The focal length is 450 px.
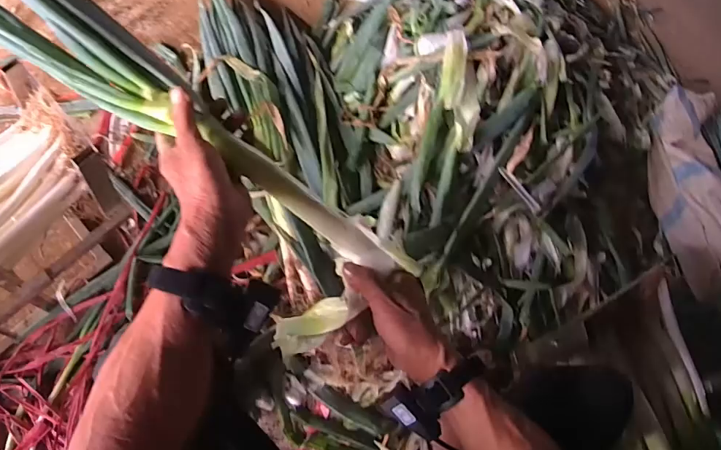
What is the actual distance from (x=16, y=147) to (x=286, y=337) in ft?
1.913

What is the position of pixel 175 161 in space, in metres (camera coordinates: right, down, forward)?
(-0.161, -0.054, 0.364)

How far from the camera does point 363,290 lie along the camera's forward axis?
1.431ft

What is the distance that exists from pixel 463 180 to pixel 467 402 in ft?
2.007

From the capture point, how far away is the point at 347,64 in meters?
1.045

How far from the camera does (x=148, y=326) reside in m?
0.312

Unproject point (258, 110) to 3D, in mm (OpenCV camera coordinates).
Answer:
(-218, -249, 934)

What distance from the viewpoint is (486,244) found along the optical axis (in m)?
0.969

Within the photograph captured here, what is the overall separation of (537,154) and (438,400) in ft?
2.261

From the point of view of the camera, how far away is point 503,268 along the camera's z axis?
0.955 m

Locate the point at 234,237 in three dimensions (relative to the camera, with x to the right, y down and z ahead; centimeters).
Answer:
(-10.4, 1.1, 36.4)

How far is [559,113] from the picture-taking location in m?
0.963

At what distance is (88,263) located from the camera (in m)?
0.804

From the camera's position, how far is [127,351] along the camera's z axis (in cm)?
30.2

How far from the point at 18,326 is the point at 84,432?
2.183 ft

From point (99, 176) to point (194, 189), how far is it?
36.9 cm

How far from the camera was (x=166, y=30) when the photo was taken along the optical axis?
107.6cm

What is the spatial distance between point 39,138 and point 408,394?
69.7 centimetres
